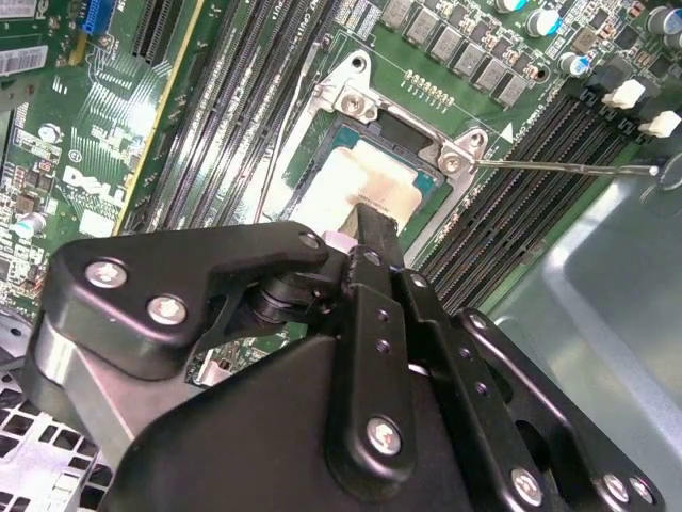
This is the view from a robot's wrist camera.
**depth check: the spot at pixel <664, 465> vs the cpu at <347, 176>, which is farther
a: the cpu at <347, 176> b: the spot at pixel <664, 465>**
a

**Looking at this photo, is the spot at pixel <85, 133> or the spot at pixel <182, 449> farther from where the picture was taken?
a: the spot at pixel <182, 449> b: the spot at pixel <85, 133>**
b

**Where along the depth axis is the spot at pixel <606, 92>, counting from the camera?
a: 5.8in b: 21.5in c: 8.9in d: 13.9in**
a

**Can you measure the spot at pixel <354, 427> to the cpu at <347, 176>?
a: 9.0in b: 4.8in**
b

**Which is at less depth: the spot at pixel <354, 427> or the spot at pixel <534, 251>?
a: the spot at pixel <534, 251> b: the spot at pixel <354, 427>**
b

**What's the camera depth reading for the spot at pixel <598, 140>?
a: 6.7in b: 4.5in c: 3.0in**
a

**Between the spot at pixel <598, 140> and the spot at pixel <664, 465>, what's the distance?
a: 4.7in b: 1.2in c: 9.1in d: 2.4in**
a

